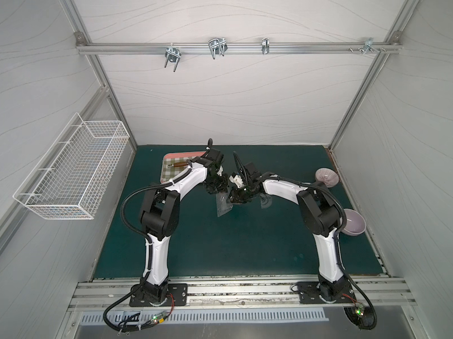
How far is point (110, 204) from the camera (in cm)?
101.2
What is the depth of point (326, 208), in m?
0.576
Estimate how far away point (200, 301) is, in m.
0.741
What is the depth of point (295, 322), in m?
0.706
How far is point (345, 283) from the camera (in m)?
0.667
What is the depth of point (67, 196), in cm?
65.4
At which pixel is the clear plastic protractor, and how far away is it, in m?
(266, 200), 1.012 m
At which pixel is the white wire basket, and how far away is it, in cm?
(70, 179), 69.3 cm
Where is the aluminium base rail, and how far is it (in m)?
(100, 295), 0.759 m
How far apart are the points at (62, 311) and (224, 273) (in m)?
0.574
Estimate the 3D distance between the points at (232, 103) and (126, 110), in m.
0.545
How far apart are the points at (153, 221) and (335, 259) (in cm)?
54.1
